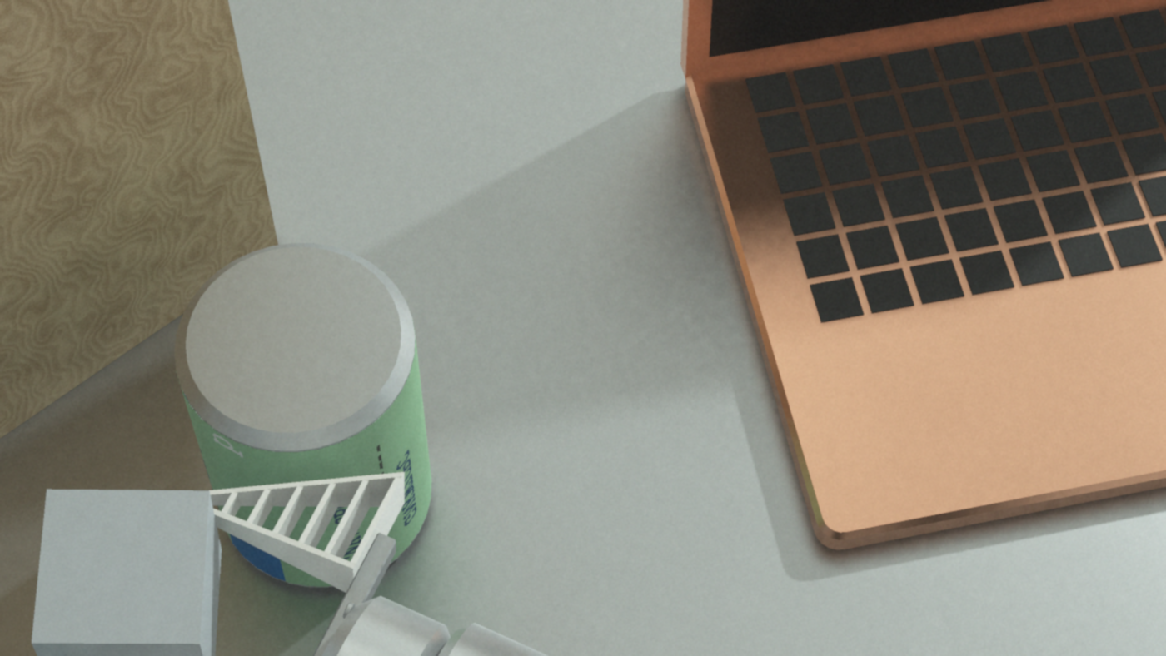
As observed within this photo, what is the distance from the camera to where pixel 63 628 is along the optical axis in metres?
0.593

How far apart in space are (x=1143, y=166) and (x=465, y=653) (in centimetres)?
36.7

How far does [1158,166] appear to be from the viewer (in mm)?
823

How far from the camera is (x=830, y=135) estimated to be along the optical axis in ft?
2.719

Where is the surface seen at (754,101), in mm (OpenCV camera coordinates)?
(66, -87, 836)

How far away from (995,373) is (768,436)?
0.084m

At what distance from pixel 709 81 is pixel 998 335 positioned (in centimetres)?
15.1

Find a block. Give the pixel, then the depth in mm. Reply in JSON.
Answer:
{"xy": [127, 574], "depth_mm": 601}

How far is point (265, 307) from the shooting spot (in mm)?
675

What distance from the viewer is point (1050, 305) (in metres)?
0.793

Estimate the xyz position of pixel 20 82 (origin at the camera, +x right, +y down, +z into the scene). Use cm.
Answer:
(-16.7, -7.3, 64.7)

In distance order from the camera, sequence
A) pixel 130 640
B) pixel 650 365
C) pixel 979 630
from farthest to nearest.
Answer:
pixel 650 365 → pixel 979 630 → pixel 130 640

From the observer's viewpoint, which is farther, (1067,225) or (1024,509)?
(1067,225)

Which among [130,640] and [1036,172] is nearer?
[130,640]

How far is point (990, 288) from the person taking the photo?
2.608 ft

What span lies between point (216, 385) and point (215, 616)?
0.233 feet

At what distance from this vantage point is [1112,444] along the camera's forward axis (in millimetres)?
764

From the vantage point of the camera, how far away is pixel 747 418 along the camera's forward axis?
30.77 inches
